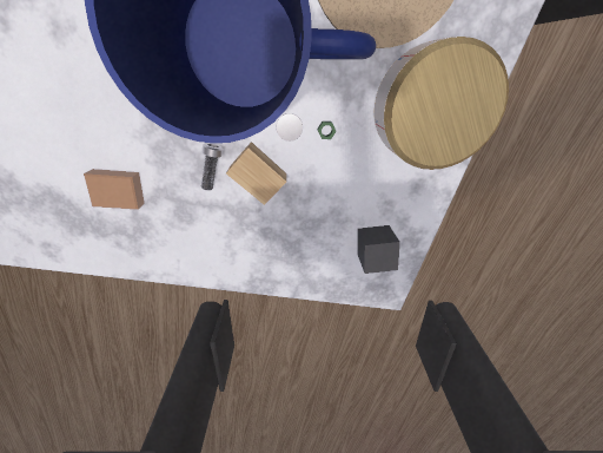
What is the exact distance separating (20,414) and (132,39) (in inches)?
78.26

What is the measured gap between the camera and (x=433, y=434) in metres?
1.62

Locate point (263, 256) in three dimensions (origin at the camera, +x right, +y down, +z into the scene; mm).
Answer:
(-38, 30, 290)

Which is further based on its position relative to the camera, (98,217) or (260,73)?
(98,217)

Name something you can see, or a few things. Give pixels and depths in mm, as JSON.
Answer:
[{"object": "mug", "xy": [213, 59], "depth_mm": 205}, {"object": "coin", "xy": [289, 126], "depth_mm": 231}, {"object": "block", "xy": [257, 174], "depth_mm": 228}, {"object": "can", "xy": [442, 102], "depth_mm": 196}, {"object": "cube", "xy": [378, 249], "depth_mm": 255}, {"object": "nut", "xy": [326, 136], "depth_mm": 232}]

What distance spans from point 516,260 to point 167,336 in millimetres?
1355

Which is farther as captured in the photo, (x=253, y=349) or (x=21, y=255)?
(x=253, y=349)

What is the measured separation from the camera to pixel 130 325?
113.0 cm

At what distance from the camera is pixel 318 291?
315 mm

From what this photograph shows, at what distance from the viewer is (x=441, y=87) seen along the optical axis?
19.2 centimetres

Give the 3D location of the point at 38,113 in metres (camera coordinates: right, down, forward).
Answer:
(-0.197, -0.084, 0.220)

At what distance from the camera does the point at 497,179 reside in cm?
91.3

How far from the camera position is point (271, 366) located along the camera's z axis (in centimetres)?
128.3

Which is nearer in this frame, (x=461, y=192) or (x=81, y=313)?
(x=461, y=192)

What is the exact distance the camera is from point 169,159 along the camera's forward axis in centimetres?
24.1

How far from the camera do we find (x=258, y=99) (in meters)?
0.22

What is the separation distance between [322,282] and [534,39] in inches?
34.69

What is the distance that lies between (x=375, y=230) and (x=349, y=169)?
6.3 centimetres
